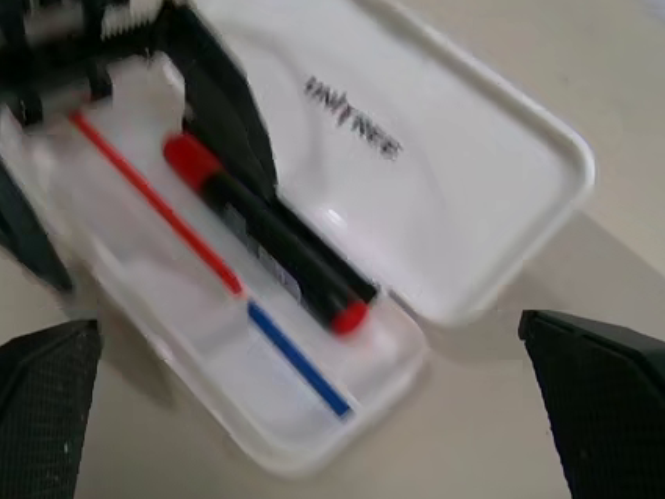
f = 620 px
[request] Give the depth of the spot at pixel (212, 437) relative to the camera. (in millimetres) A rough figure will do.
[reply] 211
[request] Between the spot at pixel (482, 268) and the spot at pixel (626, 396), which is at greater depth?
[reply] spot at pixel (482, 268)
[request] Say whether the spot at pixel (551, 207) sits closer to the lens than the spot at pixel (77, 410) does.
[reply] No
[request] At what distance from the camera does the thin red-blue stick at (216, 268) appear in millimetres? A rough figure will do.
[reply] 254
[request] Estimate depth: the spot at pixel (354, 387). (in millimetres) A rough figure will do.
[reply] 243
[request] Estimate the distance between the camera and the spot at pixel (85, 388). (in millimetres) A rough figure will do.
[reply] 92
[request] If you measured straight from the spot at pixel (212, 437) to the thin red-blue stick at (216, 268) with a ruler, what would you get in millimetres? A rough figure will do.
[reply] 73
